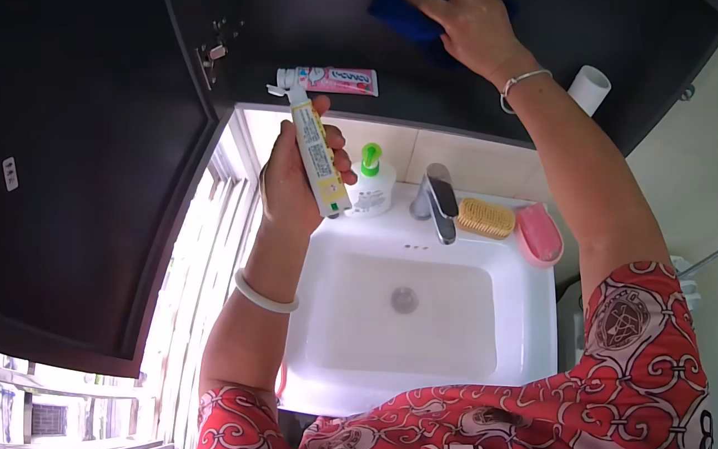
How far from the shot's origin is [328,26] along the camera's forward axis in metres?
0.411

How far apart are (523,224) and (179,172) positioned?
2.054 ft

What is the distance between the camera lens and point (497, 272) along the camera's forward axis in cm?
70.9

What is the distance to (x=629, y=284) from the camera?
0.670 ft

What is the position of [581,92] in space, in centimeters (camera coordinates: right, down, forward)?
(29.6, -17.2, 36.2)

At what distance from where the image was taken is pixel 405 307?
28.56 inches

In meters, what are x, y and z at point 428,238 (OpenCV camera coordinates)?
(0.143, 0.030, 0.704)

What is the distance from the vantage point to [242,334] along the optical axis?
317 millimetres

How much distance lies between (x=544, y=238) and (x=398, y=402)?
43.4 cm

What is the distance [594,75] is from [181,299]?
2.747 ft

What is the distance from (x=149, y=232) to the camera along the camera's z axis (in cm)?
32.5

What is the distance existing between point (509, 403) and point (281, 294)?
0.250 m

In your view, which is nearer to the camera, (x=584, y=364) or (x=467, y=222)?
(x=584, y=364)

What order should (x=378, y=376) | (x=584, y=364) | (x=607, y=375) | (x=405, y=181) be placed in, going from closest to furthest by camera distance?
(x=607, y=375) < (x=584, y=364) < (x=378, y=376) < (x=405, y=181)

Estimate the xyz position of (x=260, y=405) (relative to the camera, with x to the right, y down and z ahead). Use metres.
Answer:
(-0.103, 0.189, 0.310)

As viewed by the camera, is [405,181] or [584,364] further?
[405,181]

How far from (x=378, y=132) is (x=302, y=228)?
0.342 m

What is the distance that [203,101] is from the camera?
0.358 m

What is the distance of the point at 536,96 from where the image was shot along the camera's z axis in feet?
0.936

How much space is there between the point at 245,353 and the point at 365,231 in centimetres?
41.5

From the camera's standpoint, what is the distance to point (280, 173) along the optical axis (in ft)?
1.013

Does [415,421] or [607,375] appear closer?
[607,375]

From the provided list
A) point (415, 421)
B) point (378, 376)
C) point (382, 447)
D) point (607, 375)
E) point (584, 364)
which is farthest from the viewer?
point (378, 376)
